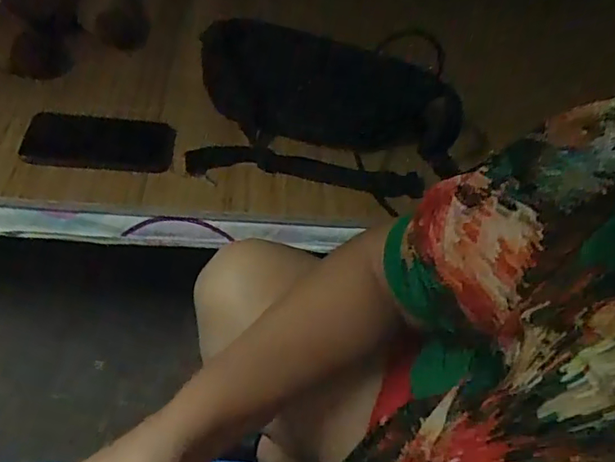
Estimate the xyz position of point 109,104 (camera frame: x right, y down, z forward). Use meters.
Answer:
(-0.291, -0.185, 0.731)

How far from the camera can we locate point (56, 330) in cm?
86.3

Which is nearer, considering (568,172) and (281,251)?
(568,172)

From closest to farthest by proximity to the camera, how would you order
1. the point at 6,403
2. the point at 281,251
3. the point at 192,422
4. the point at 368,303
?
the point at 192,422
the point at 368,303
the point at 281,251
the point at 6,403

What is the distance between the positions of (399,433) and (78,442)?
1.961 ft

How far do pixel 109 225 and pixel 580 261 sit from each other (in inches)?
18.27

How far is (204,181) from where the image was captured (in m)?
0.593

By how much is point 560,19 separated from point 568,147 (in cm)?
36.0

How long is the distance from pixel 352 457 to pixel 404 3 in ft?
1.388

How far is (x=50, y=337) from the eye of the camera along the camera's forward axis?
2.821 feet

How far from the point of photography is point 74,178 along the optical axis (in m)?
0.573

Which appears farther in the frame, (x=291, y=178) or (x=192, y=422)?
(x=291, y=178)

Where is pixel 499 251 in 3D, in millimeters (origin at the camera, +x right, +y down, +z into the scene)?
(112, 12, 305)

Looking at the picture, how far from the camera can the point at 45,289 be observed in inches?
34.10

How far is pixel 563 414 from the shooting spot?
0.244m

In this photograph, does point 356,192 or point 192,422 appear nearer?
point 192,422

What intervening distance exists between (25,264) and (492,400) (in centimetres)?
81.7

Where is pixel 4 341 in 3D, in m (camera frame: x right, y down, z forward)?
(-0.523, 0.191, 0.850)

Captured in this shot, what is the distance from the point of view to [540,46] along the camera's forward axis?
0.584 metres

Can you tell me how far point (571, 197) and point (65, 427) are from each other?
0.828 m

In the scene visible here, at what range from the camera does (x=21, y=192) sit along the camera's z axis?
556mm

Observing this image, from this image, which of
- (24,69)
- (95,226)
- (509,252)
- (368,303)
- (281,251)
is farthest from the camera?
(24,69)

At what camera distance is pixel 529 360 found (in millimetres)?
286
